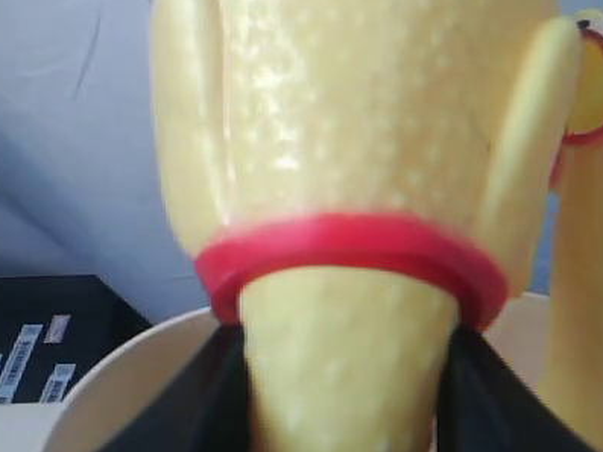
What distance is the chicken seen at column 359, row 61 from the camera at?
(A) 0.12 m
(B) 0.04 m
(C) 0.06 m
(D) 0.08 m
(D)
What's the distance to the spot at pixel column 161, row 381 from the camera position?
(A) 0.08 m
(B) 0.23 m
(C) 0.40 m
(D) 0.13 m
(B)
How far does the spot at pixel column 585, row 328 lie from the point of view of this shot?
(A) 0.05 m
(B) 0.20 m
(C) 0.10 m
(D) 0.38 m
(B)
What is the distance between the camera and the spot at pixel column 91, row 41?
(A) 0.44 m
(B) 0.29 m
(A)
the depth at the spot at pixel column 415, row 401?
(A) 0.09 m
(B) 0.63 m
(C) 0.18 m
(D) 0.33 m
(A)
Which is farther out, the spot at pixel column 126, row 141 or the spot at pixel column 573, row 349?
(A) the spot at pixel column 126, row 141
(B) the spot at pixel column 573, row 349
(A)
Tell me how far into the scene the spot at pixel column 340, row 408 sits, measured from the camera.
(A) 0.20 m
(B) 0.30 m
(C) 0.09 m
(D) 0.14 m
(C)
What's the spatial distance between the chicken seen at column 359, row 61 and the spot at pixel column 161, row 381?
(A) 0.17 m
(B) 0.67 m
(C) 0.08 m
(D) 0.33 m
(A)
